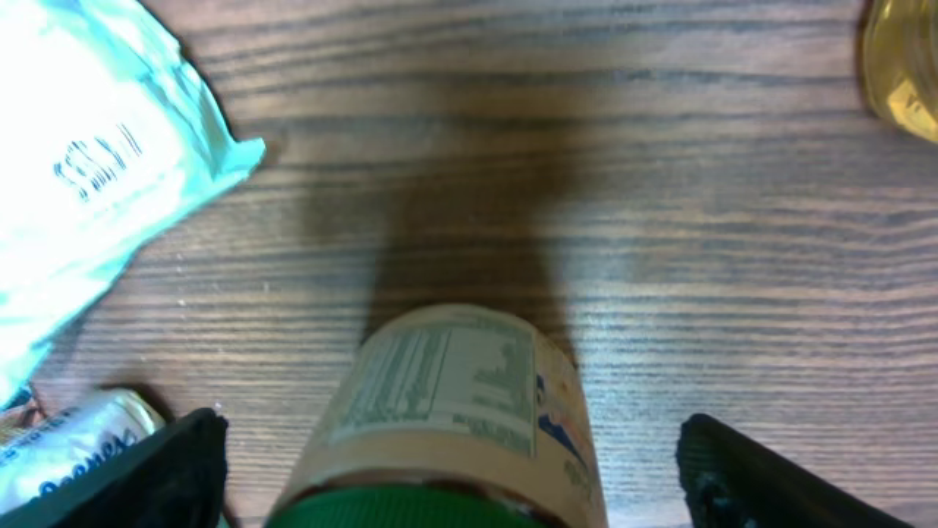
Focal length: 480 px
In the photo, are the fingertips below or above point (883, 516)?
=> above
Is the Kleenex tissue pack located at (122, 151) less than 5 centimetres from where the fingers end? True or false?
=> false
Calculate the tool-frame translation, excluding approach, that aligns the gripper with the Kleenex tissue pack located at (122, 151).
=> left 7.3 centimetres, up 5.1 centimetres
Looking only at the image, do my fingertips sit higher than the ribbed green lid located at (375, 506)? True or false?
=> true
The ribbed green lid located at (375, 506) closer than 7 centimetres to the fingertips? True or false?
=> true
